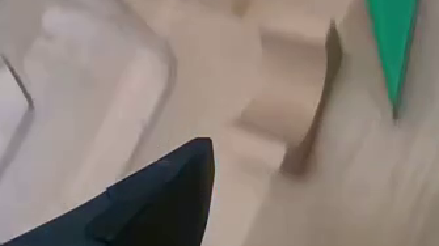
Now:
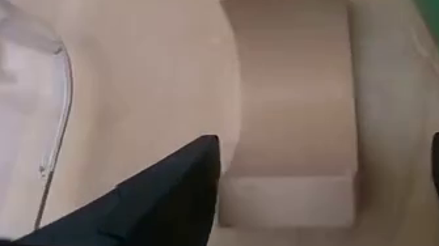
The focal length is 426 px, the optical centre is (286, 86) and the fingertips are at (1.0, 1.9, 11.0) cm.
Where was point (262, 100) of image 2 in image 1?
[266, 96]
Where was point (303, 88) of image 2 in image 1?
[290, 95]
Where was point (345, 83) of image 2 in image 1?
[316, 96]
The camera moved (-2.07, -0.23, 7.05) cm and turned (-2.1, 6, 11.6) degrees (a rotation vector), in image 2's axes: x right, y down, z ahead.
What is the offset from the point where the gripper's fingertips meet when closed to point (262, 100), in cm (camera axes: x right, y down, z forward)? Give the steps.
Same point in image 1: (266, 96)
Lens distortion: small
Corrected for the turn = (266, 96) rotated by (2.1, -6, -11.6) degrees = (222, 89)
Parallax in x = 222 - 262 = -40 px
Pixels from centre = 222 - 286 = -64 px
Depth = (focal length × move right - pixels from centre × move ahead) / parallax = (426 × (-2.07) - (-64) × 7.05) / (-40) = (-881.82 - (-451.2)) / (-40) = -430.62 / (-40) = 10.8 cm
Right of the camera = (x - centre x) × depth / focal length = (262 - 286) × 10.8 / 426 = -0.6 cm
Down from the camera = (y - centre y) × depth / focal length = (100 - 86) × 10.8 / 426 = 0.4 cm
Offset = (right, down, depth) - fingertips = (-0.6, 0.4, 10.8) - (1.0, 1.9, 11.0) = (-1.6, -1.5, -0.2) cm
Between the fingers? maybe
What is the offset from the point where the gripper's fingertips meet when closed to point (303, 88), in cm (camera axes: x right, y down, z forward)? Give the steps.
Same point in image 1: (290, 95)
Lens distortion: small
Corrected for the turn = (290, 95) rotated by (2.1, -6, -11.6) degrees = (246, 83)
Parallax in x = 246 - 303 = -57 px
Pixels from centre = 246 - 286 = -40 px
Depth = (focal length × move right - pixels from centre × move ahead) / parallax = (426 × (-2.07) - (-40) × 7.05) / (-57) = (-881.82 - (-282)) / (-57) = -599.82 / (-57) = 10.5 cm
Right of the camera = (x - centre x) × depth / focal length = (303 - 286) × 10.5 / 426 = 0.4 cm
Down from the camera = (y - centre y) × depth / focal length = (88 - 86) × 10.5 / 426 = 0.0 cm
Offset = (right, down, depth) - fingertips = (0.4, 0.0, 10.5) - (1.0, 1.9, 11.0) = (-0.6, -1.9, -0.5) cm
Between the fingers? no
